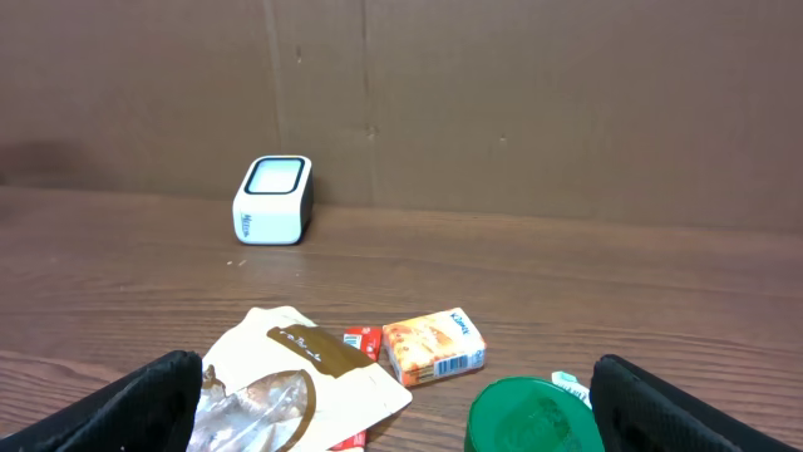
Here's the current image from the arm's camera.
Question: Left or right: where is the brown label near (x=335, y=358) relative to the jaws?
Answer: left

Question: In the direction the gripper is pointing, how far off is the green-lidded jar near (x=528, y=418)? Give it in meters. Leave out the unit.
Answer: 0.069

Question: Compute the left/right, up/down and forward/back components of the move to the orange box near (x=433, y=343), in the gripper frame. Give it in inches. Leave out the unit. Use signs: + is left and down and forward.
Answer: (-1.1, 6.0, 7.4)

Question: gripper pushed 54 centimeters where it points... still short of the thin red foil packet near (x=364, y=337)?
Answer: no

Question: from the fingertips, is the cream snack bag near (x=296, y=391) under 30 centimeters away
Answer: yes

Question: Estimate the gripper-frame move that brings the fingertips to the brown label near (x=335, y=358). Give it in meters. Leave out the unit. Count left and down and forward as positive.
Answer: (0.049, 0.155, 0.172)

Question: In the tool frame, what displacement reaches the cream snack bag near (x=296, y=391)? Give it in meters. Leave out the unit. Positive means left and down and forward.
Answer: (0.070, 0.149, 0.134)

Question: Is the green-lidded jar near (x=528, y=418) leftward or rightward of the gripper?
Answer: right

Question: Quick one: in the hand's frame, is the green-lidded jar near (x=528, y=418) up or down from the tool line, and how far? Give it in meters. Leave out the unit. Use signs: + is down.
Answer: 0.097

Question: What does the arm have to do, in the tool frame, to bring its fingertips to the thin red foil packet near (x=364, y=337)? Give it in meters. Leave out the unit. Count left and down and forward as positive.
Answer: (0.031, 0.173, 0.219)

